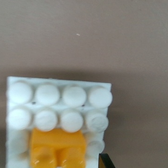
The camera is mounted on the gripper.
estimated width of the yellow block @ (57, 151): 2.4 in
